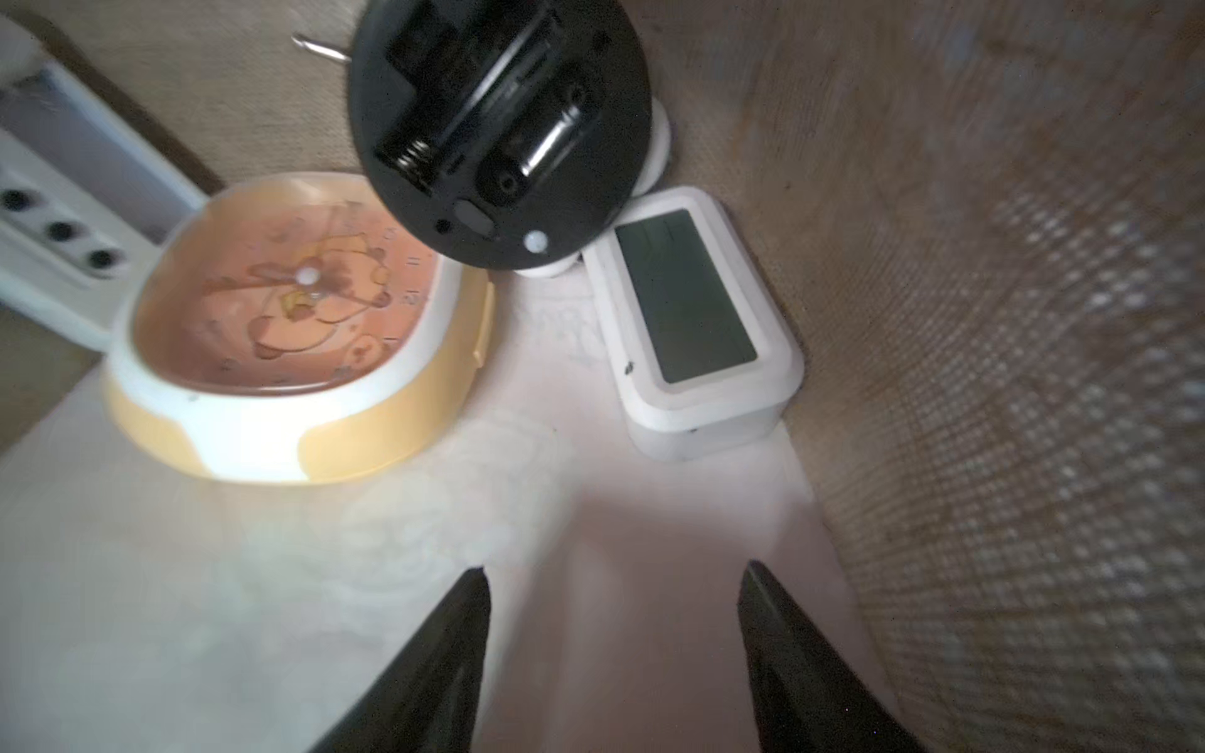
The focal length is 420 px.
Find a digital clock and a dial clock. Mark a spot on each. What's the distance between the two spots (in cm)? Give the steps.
Digital clock: pixel (690, 319), depth ≈ 13.7 cm
Dial clock: pixel (294, 327), depth ≈ 13.5 cm
Offset across the image ≈ 12.7 cm
Depth offset = 13.7 − 13.5 = 0.2 cm
Total distance = √(offset across the image² + depth offset²) = √(12.7² + 0.2²) = 12.7 cm
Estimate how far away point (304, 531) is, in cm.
13.1
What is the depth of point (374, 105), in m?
0.105
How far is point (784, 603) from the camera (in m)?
0.079
